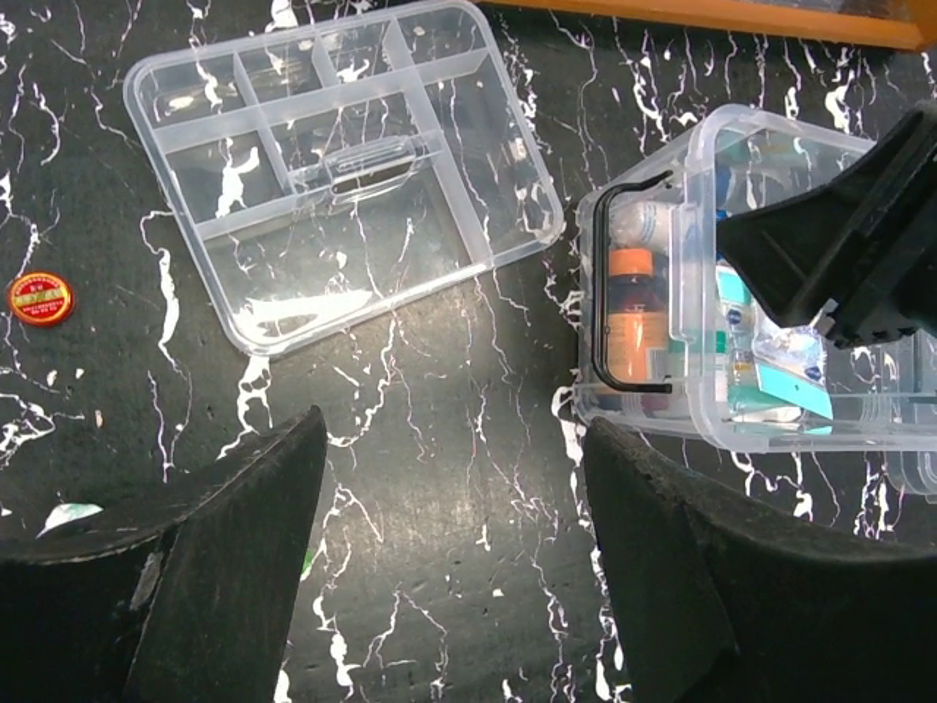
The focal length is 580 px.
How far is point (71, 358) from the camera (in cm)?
27.7
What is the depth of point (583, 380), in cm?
36.9
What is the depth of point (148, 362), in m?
0.289
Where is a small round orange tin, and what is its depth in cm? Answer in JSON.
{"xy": [40, 299], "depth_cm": 26.7}
